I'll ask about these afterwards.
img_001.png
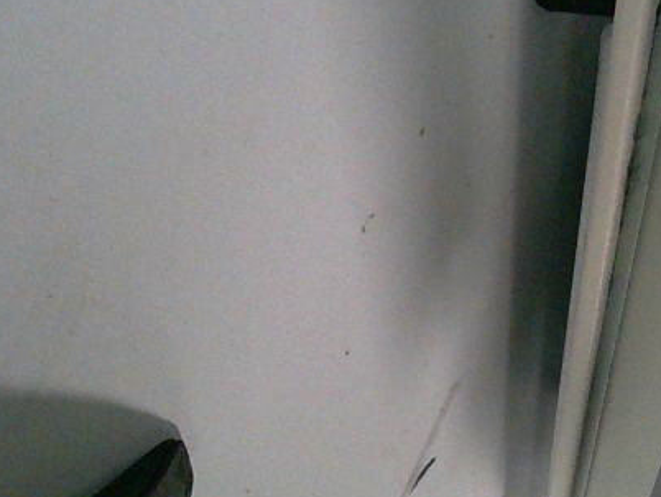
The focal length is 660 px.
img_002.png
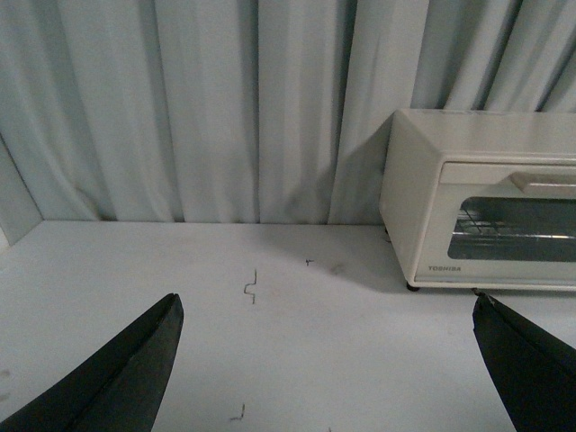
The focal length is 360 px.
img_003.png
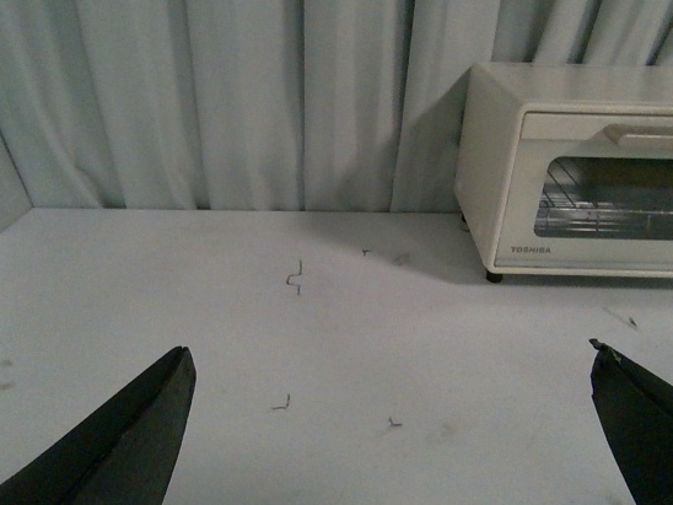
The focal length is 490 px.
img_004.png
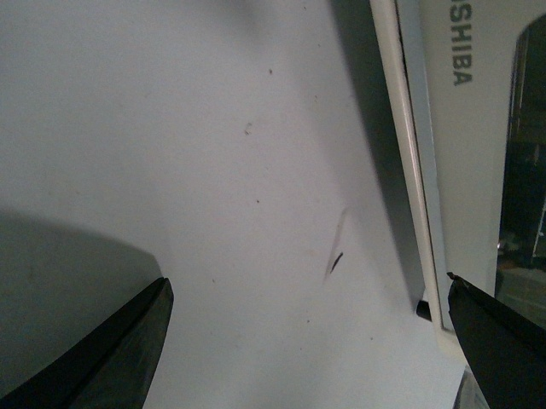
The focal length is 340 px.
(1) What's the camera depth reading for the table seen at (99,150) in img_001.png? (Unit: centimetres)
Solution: about 7.6 centimeters
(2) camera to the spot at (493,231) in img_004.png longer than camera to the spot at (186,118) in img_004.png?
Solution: yes
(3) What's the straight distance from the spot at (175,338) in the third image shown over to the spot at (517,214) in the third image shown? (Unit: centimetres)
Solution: about 35.4 centimeters
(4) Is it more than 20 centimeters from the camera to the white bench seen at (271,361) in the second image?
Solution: yes
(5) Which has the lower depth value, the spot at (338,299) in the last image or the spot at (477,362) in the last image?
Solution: the spot at (477,362) in the last image
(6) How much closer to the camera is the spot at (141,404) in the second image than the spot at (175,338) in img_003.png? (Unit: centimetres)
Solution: 38.9 centimeters
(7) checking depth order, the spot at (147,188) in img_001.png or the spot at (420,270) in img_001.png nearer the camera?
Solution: the spot at (147,188) in img_001.png
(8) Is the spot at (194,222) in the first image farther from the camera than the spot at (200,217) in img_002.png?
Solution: no
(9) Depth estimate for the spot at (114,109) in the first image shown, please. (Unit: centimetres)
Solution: about 7.6 centimeters
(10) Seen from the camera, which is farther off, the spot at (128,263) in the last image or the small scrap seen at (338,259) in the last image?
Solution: the small scrap seen at (338,259) in the last image
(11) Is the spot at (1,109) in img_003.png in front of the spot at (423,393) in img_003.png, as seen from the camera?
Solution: no
